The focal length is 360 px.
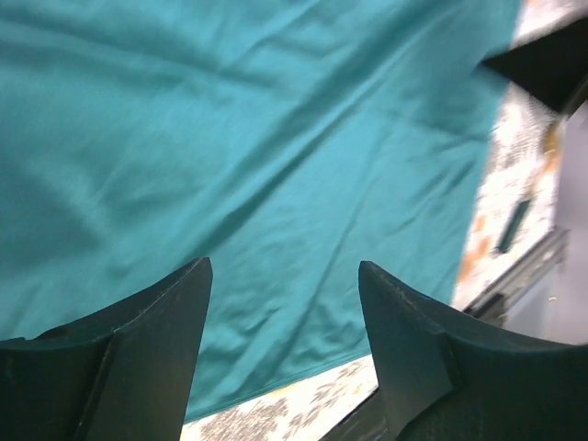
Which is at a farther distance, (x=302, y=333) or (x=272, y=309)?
(x=302, y=333)

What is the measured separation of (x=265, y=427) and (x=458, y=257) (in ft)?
0.911

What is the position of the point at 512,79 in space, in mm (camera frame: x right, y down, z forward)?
(160, -102, 252)

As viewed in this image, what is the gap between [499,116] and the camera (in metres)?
0.384

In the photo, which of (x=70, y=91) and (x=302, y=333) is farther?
(x=302, y=333)

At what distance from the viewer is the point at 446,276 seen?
0.407 metres

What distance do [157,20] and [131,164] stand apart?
0.074m

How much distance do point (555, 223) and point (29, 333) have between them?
709 millimetres

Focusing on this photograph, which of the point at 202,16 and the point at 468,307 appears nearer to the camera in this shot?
the point at 202,16

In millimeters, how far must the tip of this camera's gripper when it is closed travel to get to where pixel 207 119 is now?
107

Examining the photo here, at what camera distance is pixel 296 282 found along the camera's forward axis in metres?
0.280

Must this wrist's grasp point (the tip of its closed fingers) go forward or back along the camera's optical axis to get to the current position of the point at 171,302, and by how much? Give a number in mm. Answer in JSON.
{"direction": "back", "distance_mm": 48}

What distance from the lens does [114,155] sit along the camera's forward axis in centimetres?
18.5

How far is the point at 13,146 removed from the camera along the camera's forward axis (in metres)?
0.161

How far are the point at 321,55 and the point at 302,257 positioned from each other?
143mm

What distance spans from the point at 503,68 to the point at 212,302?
0.264 metres

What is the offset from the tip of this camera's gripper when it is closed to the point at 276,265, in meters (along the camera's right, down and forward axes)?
(-0.006, 0.013, 0.115)

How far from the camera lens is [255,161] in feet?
0.763

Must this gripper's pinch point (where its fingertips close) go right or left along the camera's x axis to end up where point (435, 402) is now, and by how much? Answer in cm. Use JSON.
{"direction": "right", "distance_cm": 3.2}

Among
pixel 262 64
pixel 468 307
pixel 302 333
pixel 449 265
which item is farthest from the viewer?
pixel 468 307

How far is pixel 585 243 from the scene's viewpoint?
56.9cm

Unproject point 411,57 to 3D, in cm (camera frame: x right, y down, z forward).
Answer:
(10.0, -13.3, 28.6)

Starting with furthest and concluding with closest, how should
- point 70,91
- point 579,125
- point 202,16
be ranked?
point 579,125 → point 202,16 → point 70,91

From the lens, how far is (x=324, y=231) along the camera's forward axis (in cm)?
28.2

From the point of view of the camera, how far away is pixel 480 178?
394 mm

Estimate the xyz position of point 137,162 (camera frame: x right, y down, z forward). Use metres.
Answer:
(-0.080, -0.033, 0.192)

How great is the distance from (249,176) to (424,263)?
230 millimetres
